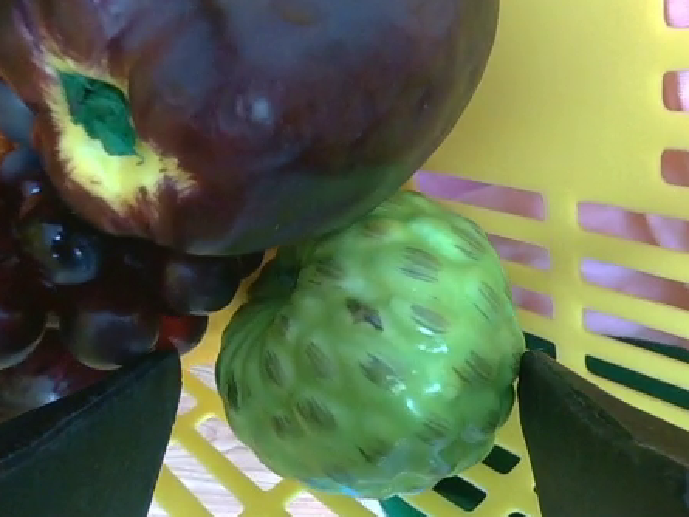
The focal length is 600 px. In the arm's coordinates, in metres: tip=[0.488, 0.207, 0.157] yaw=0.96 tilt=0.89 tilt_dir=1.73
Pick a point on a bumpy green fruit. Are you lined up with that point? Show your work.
Bumpy green fruit: at (373, 345)
Where the gripper would land if lowered vertically: (345, 365)
Error right in the image ~ -0.014 m (as if seen from straight overhead; perspective puts the point's pixel right of the landing spot)
Error up in the image ~ 0.017 m
Image right, in the arm's axes = (cos(yaw), sin(yaw)) = (cos(0.96), sin(0.96)) = (0.574, 0.819)
Image up, in the arm's axes = (-sin(yaw), cos(yaw)) = (-0.819, 0.574)
Move = error right * image right + error up * image up = -0.014 * (0.574, 0.819) + 0.017 * (-0.819, 0.574) = (-0.022, -0.002) m
Goal = tip + move = (0.488, 0.207) + (-0.022, -0.002) = (0.466, 0.205) m
Length of the move = sqrt((-0.022)**2 + (-0.002)**2) = 0.022 m
Lined up (within 0.02 m)? 0.022 >= 0.02, so no
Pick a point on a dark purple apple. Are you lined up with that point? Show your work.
Dark purple apple: at (268, 58)
Where the gripper would land if lowered vertically: (345, 365)
Error right in the image ~ -0.043 m
Error up in the image ~ 0.066 m
Image right, in the arm's axes = (cos(yaw), sin(yaw)) = (cos(0.96), sin(0.96)) = (0.574, 0.819)
Image up, in the arm's axes = (-sin(yaw), cos(yaw)) = (-0.819, 0.574)
Move = error right * image right + error up * image up = -0.043 * (0.574, 0.819) + 0.066 * (-0.819, 0.574) = (-0.079, 0.003) m
Goal = tip + move = (0.488, 0.207) + (-0.079, 0.003) = (0.409, 0.210) m
Length of the move = sqrt((-0.079)**2 + 0.003**2) = 0.079 m
Lined up (within 0.02 m)? 0.079 >= 0.02, so no
